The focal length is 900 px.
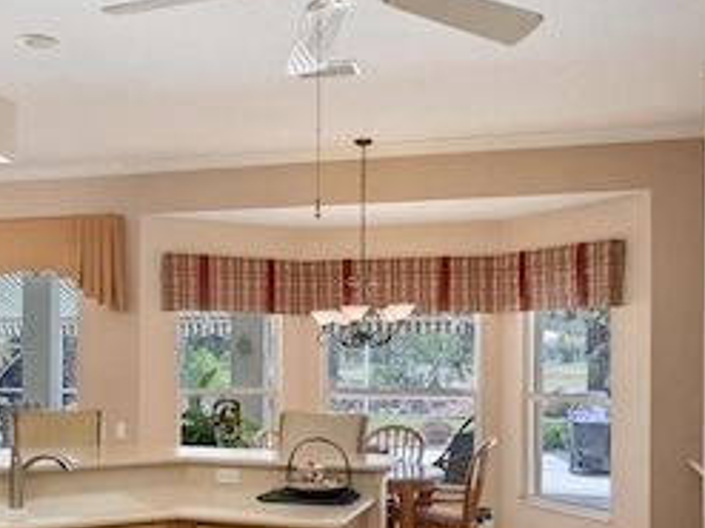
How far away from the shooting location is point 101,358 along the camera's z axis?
6.36m

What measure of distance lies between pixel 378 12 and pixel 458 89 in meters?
1.16

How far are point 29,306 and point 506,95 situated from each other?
4.26m

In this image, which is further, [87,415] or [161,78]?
[161,78]

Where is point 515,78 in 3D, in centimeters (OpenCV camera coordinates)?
(79, -90, 462)

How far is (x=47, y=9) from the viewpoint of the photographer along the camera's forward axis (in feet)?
12.0

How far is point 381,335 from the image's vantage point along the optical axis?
6.43 meters

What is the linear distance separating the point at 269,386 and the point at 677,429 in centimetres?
312

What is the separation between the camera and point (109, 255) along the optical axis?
6.27 metres

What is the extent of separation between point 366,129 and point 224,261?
1.72 m

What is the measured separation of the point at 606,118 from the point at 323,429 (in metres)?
2.68

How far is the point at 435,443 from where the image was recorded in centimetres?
714

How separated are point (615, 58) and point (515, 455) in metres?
3.37

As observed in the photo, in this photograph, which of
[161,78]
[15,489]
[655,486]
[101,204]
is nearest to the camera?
[15,489]

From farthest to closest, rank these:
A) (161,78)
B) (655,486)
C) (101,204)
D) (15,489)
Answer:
(101,204)
(655,486)
(161,78)
(15,489)

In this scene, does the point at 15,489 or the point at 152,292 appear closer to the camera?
the point at 15,489

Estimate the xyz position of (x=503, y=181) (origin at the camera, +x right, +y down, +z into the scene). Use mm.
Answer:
(931, -498, 5810)

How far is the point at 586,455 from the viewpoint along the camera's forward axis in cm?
642

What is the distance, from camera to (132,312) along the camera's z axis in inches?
250

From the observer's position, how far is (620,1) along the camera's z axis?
3664 millimetres

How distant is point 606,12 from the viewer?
378 centimetres

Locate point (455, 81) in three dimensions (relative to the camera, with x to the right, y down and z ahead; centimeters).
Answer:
(50, -89, 465)

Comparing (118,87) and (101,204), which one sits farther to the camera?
(101,204)
